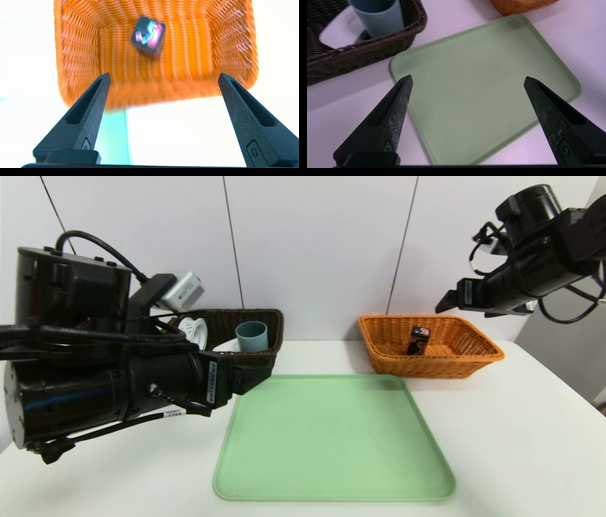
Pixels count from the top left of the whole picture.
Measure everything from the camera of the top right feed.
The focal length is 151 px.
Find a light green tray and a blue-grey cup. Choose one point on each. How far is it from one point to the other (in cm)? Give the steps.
Light green tray: at (484, 81), depth ≈ 33.6 cm
Blue-grey cup: at (379, 19), depth ≈ 23.2 cm
Gap in the image plane ≈ 20.5 cm
Depth gap = 33.6 - 23.2 = 10.4 cm
Total distance = sqrt(gap in the image plane^2 + depth gap^2) = sqrt(20.5^2 + 10.4^2) = 23.0 cm
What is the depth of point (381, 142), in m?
0.069
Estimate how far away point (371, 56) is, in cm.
28.2
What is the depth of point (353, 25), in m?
0.290
